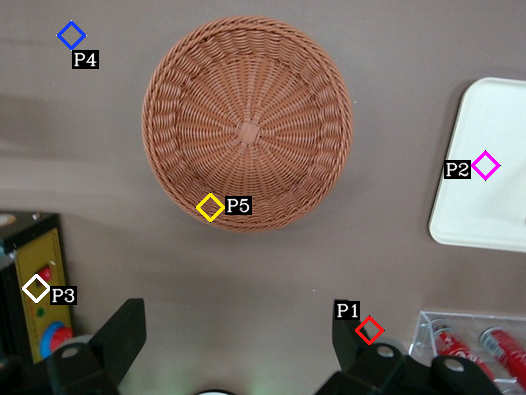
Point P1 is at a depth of 59.8 centimetres.
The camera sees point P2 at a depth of 50.5 centimetres.
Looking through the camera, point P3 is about 48.2 centimetres away.
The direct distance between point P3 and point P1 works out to 56.6 centimetres.
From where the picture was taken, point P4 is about 45.7 centimetres away.
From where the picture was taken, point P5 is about 49.0 centimetres away.
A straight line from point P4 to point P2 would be 65.7 centimetres long.
